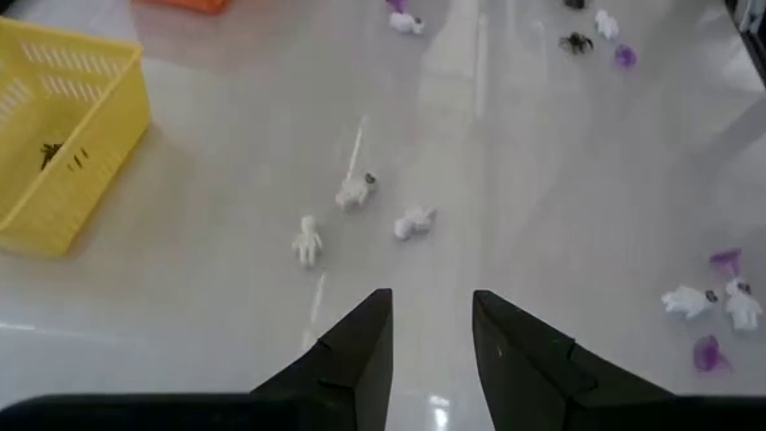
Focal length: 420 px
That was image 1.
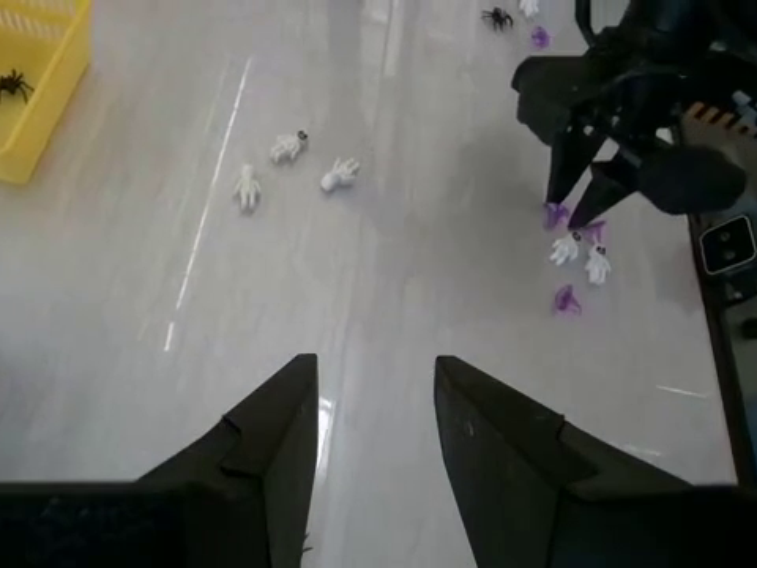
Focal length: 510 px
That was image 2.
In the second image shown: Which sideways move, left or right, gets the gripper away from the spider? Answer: right
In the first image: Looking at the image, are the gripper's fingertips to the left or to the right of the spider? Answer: left
